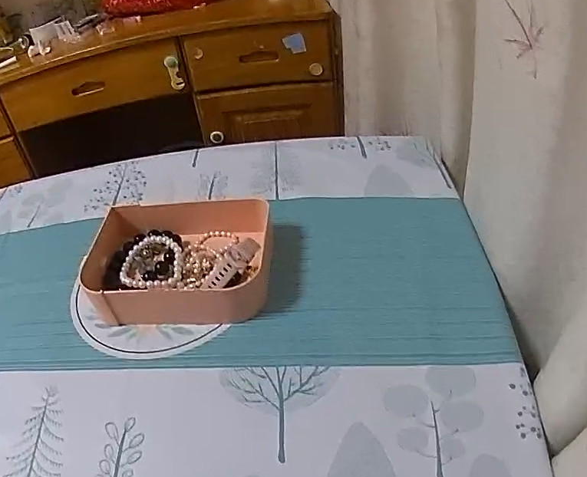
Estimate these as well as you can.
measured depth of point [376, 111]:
34 inches.
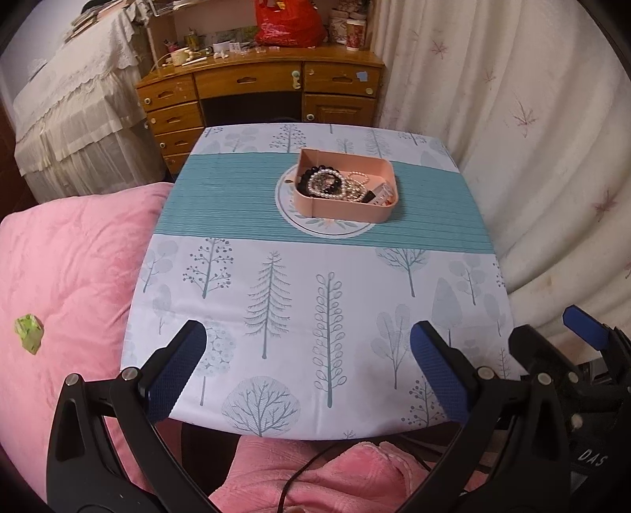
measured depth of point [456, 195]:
18 inches.
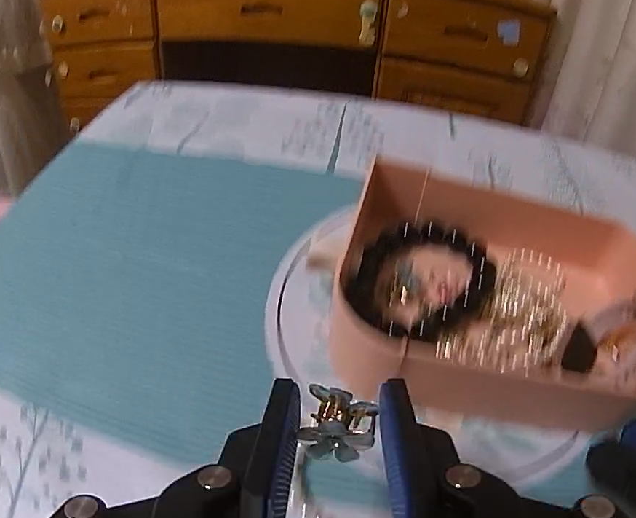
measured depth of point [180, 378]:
8 inches.
